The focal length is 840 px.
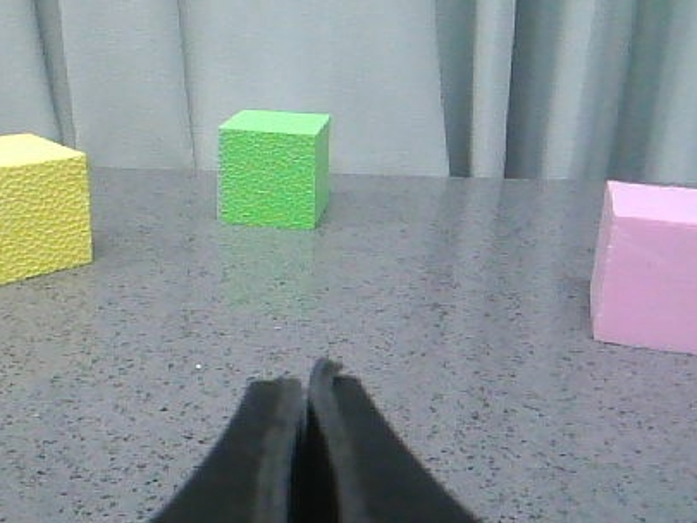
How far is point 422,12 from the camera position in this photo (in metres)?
0.61

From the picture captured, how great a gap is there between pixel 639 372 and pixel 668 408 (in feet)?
0.09

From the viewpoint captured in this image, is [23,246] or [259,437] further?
[23,246]

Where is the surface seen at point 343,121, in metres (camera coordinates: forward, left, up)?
(0.638, 0.004, 0.107)

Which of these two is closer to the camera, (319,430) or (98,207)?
(319,430)

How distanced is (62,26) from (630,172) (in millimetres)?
451

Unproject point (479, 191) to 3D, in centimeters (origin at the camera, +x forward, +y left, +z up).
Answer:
(61.6, -9.5, 5.1)

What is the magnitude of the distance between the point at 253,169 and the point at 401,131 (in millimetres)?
174

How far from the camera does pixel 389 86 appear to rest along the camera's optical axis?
63.0cm

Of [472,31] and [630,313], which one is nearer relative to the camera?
[630,313]

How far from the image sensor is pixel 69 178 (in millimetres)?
421

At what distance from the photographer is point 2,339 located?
35.9 centimetres

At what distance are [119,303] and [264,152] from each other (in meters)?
0.14

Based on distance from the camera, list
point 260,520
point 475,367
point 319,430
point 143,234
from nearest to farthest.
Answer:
point 260,520, point 319,430, point 475,367, point 143,234

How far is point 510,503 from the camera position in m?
0.27

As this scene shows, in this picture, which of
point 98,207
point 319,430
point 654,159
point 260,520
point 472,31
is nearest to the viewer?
point 260,520

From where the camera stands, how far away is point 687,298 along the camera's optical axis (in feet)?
1.22

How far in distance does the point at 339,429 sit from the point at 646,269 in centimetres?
29.8

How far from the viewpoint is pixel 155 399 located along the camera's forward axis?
0.32 metres

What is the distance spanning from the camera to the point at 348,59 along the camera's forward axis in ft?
2.04

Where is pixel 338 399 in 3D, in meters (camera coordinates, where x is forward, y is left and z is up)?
(0.111, 0.001, -0.018)

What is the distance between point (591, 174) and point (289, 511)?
24.77 inches

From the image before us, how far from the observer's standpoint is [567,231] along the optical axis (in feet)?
1.75
